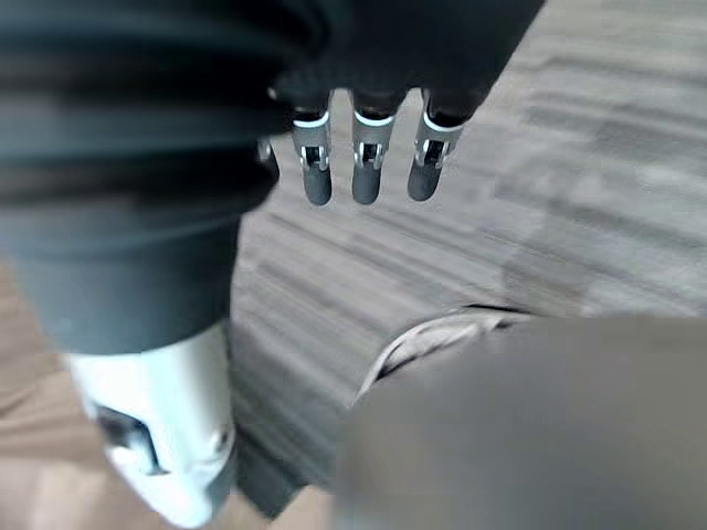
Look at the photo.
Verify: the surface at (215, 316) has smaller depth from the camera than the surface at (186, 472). Yes.
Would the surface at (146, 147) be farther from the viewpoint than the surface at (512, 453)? No.
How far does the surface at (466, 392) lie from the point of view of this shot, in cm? 17.2 centimeters.
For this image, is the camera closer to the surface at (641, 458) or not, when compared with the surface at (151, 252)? No.
